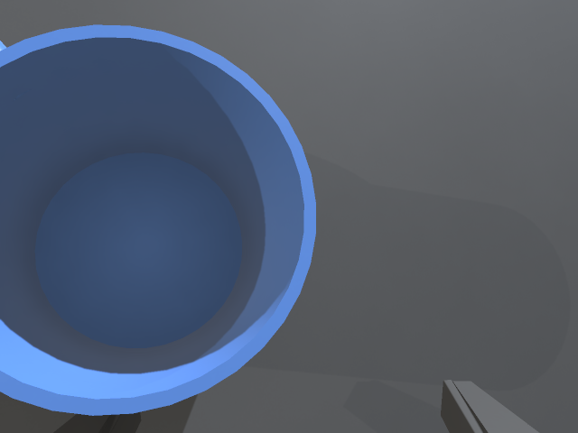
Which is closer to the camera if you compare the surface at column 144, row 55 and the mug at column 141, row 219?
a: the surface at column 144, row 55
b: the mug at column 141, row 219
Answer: a
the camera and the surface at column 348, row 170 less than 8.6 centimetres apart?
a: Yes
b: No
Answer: b
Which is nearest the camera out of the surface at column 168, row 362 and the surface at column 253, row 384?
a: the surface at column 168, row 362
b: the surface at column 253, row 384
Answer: a
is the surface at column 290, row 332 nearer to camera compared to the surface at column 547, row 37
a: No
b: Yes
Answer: b
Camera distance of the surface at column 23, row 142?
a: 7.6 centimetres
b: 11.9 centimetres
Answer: b
